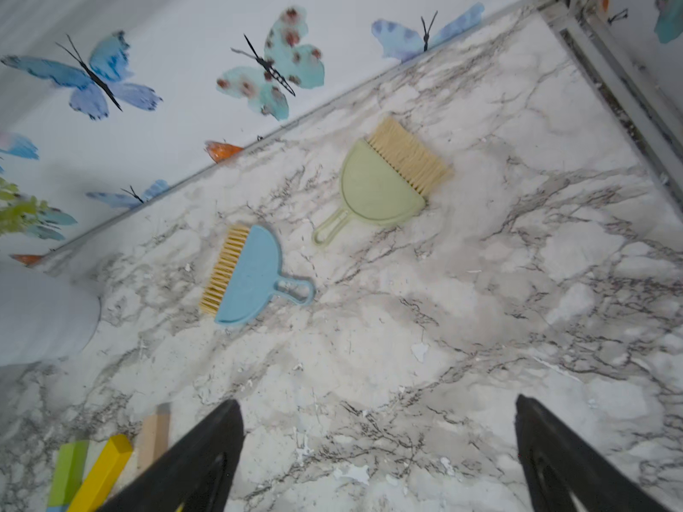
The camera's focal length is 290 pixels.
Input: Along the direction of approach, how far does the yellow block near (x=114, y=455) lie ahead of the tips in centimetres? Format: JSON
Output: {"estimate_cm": 13.0}
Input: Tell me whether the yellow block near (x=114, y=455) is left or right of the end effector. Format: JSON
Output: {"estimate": "left"}
